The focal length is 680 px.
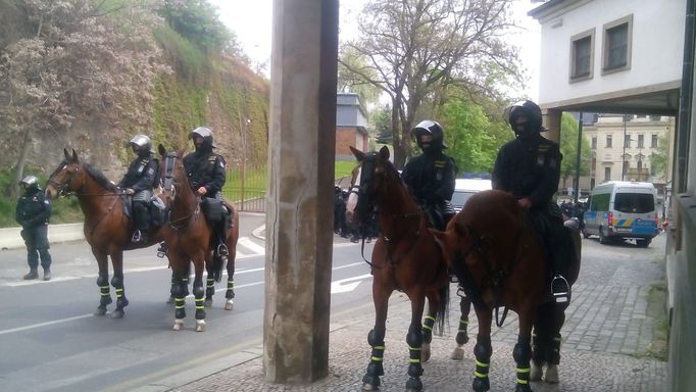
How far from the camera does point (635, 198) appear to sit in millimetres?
34188

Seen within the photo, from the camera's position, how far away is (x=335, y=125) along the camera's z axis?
22.0ft

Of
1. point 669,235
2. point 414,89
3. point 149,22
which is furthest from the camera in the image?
point 414,89

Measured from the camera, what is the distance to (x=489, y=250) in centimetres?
576

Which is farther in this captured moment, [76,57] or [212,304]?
[76,57]

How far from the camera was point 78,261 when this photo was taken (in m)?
17.1

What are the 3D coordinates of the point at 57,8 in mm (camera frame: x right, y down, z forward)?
(-8564, -5524, 20125)

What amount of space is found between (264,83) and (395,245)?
37171 mm

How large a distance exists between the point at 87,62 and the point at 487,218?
1797 cm

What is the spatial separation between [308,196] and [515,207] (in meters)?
1.94

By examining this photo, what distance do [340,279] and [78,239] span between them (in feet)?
31.8

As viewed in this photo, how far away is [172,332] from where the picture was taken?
932cm

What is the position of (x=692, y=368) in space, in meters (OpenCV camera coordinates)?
(1.58, 0.79, 3.12)

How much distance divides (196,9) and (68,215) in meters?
15.0

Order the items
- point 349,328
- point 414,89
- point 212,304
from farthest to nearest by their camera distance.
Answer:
point 414,89 → point 212,304 → point 349,328

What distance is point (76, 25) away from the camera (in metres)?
20.6

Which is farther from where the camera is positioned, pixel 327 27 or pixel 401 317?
pixel 401 317

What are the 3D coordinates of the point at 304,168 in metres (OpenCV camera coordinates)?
(-0.42, -0.26, 6.55)

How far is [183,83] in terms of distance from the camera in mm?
31219

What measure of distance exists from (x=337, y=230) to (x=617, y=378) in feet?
16.2

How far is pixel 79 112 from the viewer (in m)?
21.2

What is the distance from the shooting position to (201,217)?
31.3 ft

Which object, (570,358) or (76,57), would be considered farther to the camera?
(76,57)
